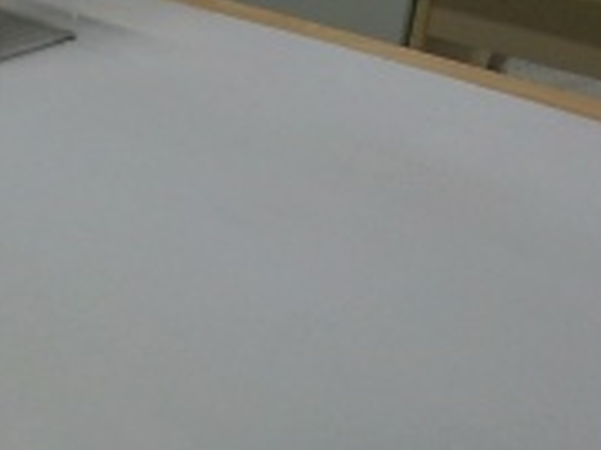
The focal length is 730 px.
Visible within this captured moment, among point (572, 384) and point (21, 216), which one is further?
point (21, 216)

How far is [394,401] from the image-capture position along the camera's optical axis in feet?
0.710

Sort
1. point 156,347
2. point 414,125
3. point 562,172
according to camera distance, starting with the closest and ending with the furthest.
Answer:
point 156,347 → point 562,172 → point 414,125

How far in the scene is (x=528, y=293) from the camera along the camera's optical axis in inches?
10.73

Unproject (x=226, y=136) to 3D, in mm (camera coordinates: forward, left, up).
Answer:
(356, 37, 43)

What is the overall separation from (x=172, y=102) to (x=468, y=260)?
0.180m

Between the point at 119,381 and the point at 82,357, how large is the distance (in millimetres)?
16

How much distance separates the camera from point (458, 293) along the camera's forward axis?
10.52 inches

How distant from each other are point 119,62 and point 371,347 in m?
0.266

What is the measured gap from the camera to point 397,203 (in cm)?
31.9

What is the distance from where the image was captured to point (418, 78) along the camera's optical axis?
1.471 feet

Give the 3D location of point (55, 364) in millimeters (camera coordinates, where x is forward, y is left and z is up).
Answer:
(211, 74, -42)

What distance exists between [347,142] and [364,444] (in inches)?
7.53

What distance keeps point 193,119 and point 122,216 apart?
0.319 feet

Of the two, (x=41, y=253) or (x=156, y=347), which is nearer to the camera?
(x=156, y=347)

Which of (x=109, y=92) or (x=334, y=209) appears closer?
(x=334, y=209)

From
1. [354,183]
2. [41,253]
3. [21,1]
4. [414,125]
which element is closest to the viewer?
[41,253]

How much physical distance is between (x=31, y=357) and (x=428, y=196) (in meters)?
0.185

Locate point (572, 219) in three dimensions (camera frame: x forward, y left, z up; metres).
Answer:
(0.323, -0.114, 0.001)

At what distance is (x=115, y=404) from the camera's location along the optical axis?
0.200 meters

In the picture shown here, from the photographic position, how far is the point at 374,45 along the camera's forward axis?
0.544 metres

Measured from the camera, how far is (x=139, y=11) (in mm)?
515

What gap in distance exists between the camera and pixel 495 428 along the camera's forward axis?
0.213m
